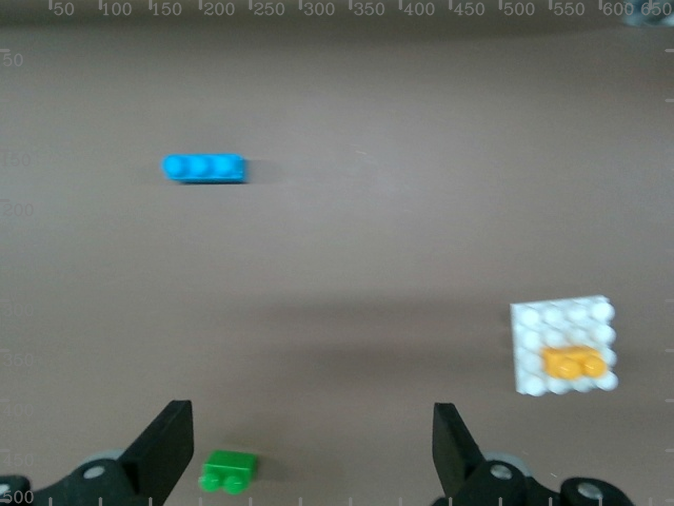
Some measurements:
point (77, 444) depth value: 604 mm.
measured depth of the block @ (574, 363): 519 mm.
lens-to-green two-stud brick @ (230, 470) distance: 557 mm.
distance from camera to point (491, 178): 554 mm.
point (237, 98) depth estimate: 558 mm.
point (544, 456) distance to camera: 582 mm.
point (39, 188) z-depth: 577 mm.
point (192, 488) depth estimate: 604 mm.
